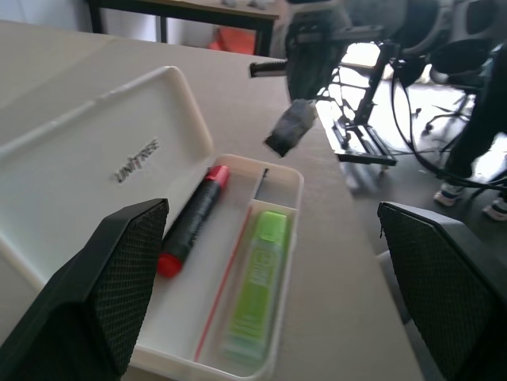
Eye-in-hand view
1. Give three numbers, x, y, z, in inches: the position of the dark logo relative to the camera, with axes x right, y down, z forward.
(-3.1, -0.8, 8.3)
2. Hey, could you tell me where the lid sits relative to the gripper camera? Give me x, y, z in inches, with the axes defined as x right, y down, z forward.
(-3.1, -1.2, 8.4)
